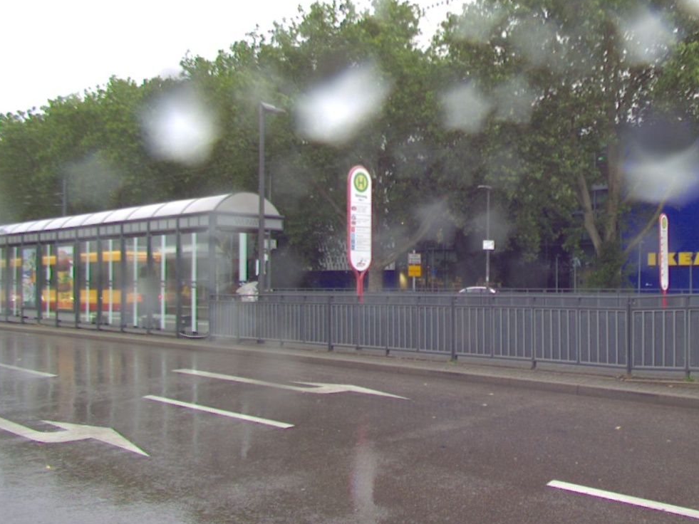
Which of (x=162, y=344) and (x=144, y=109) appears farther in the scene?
(x=144, y=109)

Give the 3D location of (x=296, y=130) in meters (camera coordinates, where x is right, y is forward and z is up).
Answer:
(-2.91, 42.16, 7.40)

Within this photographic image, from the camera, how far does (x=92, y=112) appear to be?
60.8 m

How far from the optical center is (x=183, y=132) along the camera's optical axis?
148ft

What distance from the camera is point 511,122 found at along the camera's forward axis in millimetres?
32651

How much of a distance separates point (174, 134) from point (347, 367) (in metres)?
40.1

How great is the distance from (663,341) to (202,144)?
123 feet

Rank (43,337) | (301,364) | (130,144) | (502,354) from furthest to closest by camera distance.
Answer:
(130,144) → (43,337) → (301,364) → (502,354)

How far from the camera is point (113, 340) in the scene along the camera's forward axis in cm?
1732

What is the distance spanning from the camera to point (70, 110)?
6114cm

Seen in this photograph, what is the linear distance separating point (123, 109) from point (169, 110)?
3771mm

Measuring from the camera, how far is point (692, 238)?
5522cm

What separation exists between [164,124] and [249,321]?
36.5 m

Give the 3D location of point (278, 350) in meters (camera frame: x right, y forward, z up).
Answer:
(-1.23, 13.32, -1.57)

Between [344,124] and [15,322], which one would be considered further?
[344,124]

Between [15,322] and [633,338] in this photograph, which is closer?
[633,338]

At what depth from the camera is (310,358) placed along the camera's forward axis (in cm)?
1189

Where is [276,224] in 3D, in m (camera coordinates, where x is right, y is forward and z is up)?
(-1.58, 16.55, 0.82)

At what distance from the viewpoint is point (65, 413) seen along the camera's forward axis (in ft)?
69.2

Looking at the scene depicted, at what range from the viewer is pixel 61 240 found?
2149 centimetres

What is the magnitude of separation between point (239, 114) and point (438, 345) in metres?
32.3

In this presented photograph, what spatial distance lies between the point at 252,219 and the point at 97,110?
5178cm

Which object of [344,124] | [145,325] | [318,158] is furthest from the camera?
[318,158]
